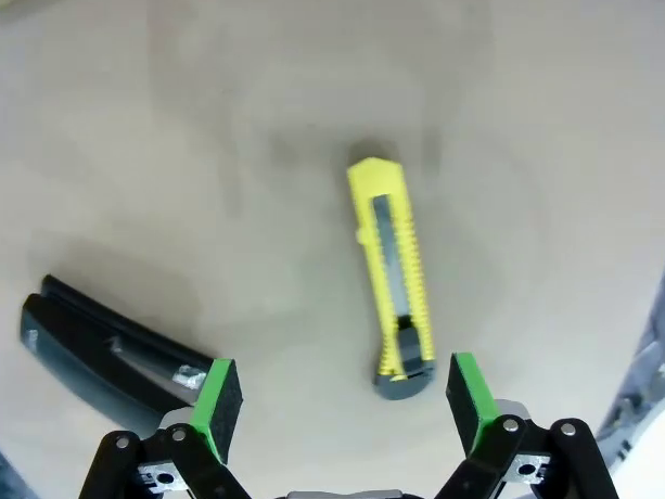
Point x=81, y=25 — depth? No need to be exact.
14 cm
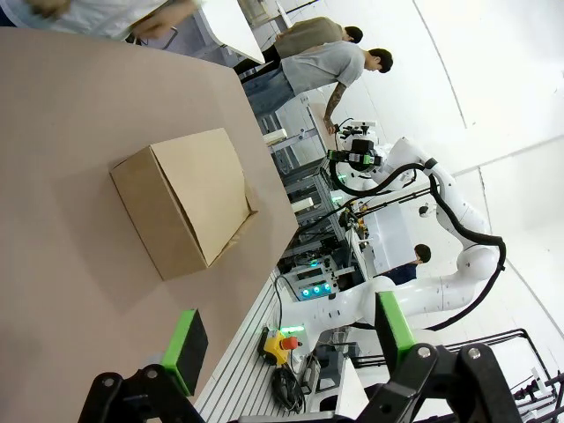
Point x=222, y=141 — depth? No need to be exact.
57 cm
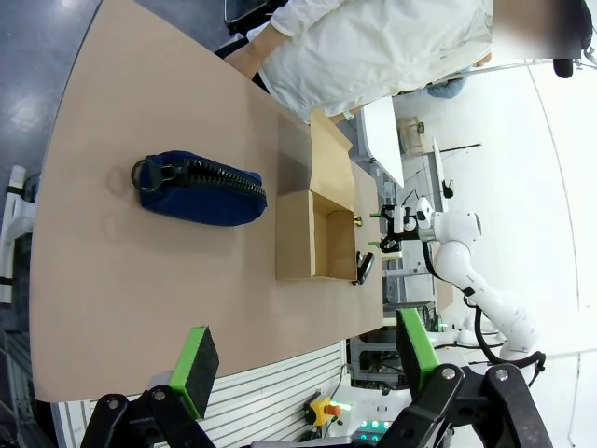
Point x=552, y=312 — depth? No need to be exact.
325 cm
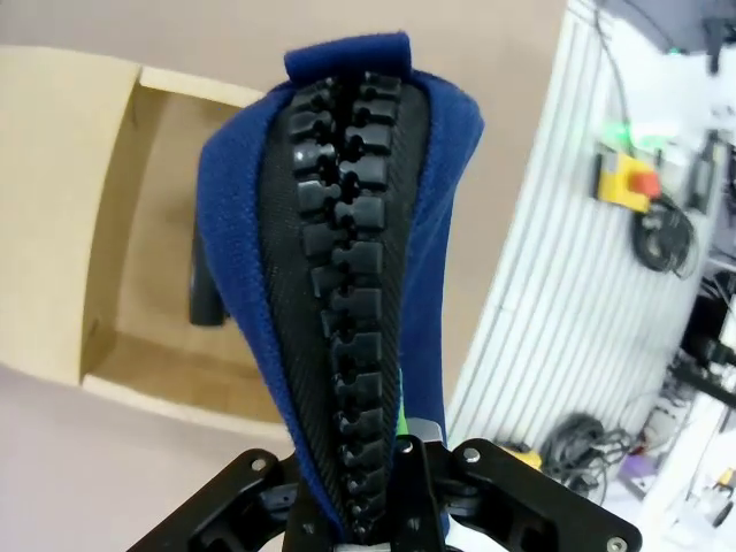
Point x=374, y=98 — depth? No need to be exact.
8 cm
